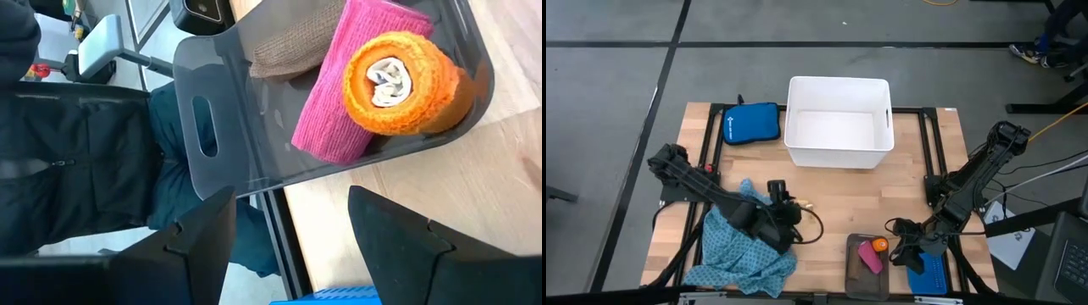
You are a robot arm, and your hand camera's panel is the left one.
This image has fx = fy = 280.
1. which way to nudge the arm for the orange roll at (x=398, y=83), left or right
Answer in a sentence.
In the photo, the orange roll at (x=398, y=83) is found to the right of the gripper.
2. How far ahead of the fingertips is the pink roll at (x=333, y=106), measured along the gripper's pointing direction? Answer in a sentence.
Projected onto the approach axis, the distance from the fingertips to the pink roll at (x=333, y=106) comes to 65 millimetres.
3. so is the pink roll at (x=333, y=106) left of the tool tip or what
Nope
